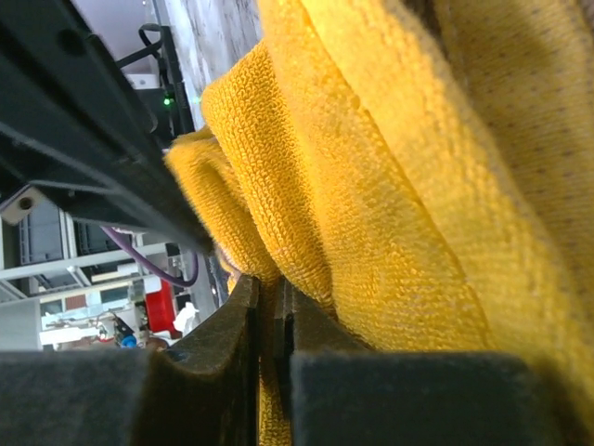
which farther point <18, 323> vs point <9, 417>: Point <18, 323>.
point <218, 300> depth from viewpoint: 399 millimeters.
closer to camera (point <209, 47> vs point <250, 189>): Point <250, 189>.
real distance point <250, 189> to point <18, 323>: 2598 millimeters.
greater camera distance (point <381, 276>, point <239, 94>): Point <239, 94>.
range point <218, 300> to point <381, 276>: 332 millimeters.
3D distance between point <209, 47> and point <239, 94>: 171 millimeters.
